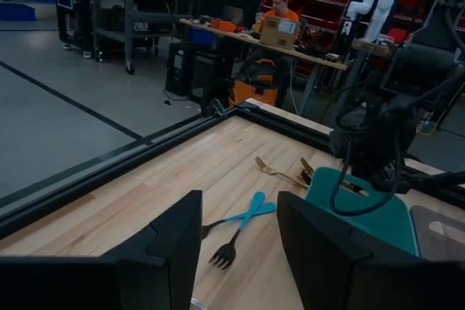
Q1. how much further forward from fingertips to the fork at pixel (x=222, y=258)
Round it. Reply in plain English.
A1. The along-axis distance from the fingertips to the fork at pixel (x=222, y=258) works out to 0.21 metres.

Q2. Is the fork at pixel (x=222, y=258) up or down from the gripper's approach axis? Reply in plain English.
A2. In the gripper frame, pointing straight at the fork at pixel (x=222, y=258) requires the gripper to move down.

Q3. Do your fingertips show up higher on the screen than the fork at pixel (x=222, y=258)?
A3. Yes.

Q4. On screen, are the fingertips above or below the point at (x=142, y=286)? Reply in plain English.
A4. In the picture, the fingertips are above the point at (x=142, y=286).

